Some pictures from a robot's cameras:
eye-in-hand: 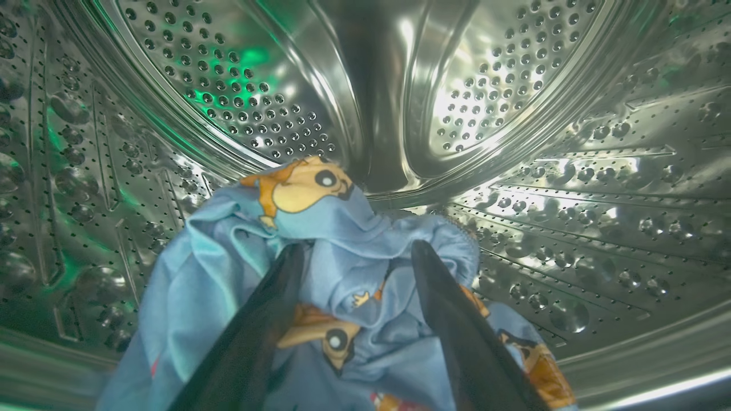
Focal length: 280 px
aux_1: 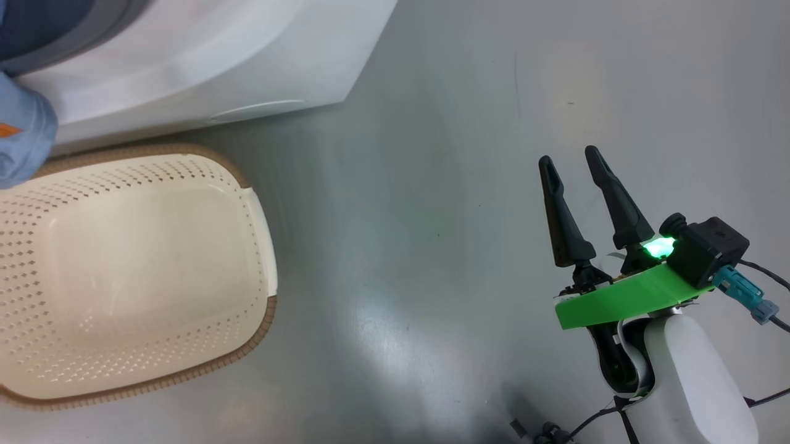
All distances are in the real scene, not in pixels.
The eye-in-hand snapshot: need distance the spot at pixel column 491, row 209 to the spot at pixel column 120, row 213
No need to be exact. approx. 35 centimetres
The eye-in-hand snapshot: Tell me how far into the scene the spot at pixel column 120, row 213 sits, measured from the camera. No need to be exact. approx. 21 centimetres
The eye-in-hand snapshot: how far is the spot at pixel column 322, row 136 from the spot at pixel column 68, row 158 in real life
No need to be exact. approx. 23 centimetres
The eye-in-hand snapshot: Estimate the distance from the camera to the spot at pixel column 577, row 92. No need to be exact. approx. 28 centimetres
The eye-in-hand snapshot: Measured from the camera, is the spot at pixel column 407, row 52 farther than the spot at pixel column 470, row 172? no
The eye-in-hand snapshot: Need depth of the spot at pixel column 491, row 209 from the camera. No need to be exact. approx. 32 centimetres
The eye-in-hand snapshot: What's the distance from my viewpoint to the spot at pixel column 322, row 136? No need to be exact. approx. 34 centimetres
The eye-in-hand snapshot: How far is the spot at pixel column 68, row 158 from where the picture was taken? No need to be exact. approx. 20 centimetres
